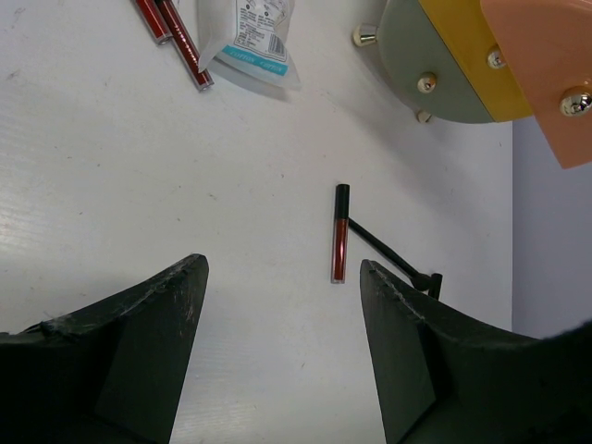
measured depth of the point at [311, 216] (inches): 14.3
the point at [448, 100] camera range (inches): 17.6
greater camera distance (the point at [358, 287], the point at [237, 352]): point at [358, 287]
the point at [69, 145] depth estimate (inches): 8.9
